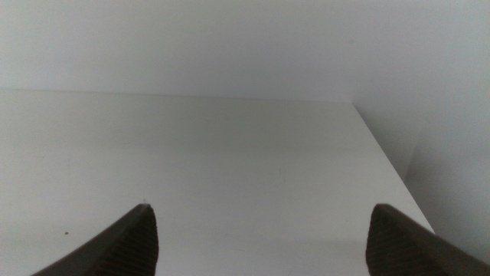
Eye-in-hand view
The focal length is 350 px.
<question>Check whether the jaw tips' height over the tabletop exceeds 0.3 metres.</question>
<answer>No.</answer>
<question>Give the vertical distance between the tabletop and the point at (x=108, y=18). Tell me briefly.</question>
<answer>Its height is 0.136 metres.</answer>
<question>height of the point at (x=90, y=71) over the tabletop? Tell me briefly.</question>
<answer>Its height is 0.043 metres.</answer>
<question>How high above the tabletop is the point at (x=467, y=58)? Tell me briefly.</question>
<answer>It's 0.107 metres up.</answer>
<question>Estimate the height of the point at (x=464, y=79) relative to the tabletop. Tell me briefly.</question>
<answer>Its height is 0.075 metres.</answer>
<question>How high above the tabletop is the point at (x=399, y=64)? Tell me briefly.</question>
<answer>It's 0.080 metres up.</answer>
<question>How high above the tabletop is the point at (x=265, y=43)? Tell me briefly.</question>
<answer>Its height is 0.107 metres.</answer>
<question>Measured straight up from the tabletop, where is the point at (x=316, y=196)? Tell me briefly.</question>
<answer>It's 0.000 metres up.</answer>
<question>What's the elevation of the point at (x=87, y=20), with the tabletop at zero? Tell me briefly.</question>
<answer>It's 0.132 metres up.</answer>
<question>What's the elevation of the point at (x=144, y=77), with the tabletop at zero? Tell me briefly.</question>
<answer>It's 0.037 metres up.</answer>
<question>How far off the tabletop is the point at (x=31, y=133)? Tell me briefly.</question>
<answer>It's 0.000 metres up.</answer>
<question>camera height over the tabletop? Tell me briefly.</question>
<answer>The camera is at 0.248 metres.</answer>
